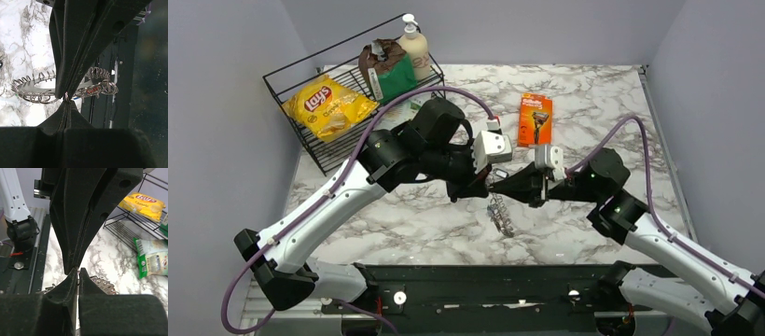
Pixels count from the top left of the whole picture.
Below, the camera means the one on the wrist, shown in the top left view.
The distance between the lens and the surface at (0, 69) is 15.2 inches.
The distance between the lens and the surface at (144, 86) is 18.7 inches.
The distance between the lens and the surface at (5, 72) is 15.3 inches.
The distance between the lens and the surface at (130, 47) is 18.5 inches.
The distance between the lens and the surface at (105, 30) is 3.6 inches.
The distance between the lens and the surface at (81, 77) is 4.5 inches.
